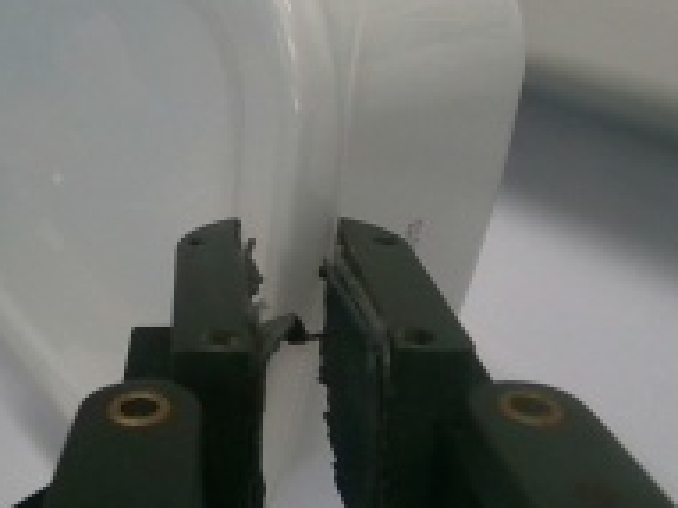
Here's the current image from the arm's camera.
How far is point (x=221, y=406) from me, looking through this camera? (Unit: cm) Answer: That's 8 cm.
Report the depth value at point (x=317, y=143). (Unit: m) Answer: Maybe 0.10 m.
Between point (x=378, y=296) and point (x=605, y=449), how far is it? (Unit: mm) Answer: Best guess: 28 mm.
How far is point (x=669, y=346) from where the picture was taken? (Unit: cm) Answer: 21 cm from the camera.
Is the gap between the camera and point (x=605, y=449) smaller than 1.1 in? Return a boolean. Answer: false
